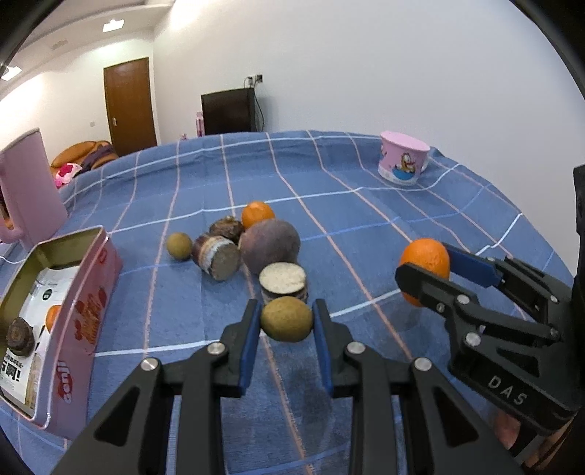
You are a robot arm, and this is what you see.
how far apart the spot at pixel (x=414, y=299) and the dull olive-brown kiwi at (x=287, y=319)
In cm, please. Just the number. 8.5
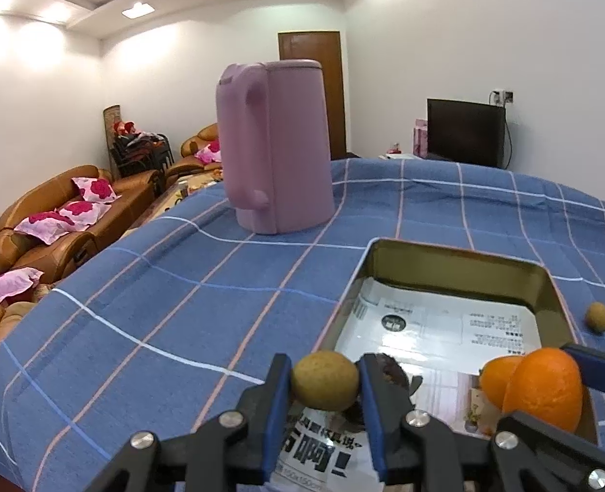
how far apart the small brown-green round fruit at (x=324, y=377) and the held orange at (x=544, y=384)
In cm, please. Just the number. 8.5
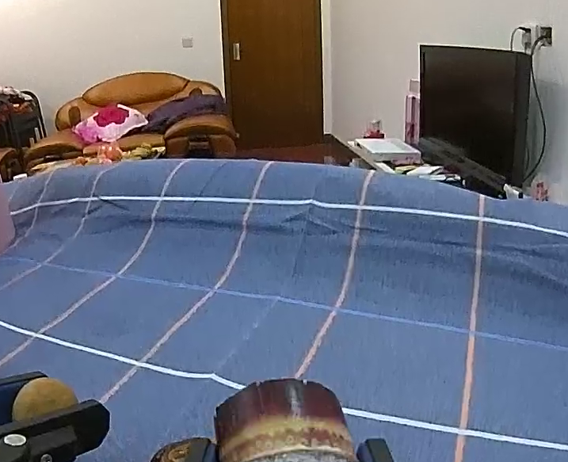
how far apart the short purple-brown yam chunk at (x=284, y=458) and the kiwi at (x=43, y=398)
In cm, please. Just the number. 10.3
